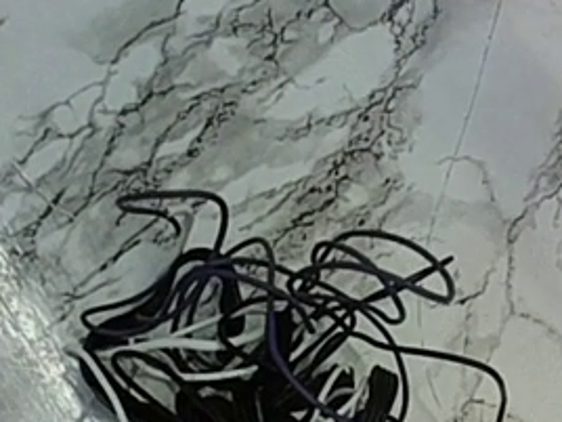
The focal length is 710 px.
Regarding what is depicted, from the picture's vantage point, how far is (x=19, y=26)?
0.813 feet

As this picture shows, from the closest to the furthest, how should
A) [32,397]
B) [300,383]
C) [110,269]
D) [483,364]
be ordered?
[300,383], [32,397], [110,269], [483,364]

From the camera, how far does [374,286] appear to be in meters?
0.25

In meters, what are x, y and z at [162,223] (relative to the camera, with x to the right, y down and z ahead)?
(-0.040, 0.004, 0.238)

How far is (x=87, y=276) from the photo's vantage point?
224 millimetres

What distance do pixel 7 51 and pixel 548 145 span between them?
23.2 cm

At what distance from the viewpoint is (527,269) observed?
0.908 ft

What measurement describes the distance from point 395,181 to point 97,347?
0.433 ft

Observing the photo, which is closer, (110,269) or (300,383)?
(300,383)

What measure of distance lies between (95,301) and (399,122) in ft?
0.46

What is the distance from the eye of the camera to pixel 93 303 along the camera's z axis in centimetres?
22.1

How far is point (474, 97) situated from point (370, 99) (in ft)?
0.17

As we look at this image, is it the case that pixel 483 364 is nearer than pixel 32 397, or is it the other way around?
pixel 32 397

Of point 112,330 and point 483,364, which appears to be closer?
point 112,330

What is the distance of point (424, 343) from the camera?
25.1 centimetres

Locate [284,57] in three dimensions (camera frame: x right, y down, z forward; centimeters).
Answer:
(0.1, -6.1, 27.8)

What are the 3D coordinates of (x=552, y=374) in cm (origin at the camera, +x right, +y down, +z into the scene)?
(10.7, 6.6, 26.3)

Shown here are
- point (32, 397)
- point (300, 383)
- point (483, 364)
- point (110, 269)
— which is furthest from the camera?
point (483, 364)

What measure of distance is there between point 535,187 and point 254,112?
0.13m

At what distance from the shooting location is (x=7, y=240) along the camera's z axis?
220 millimetres

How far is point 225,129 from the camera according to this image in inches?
10.16

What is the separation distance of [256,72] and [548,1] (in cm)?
17.7

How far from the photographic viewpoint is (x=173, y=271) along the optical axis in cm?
23.0
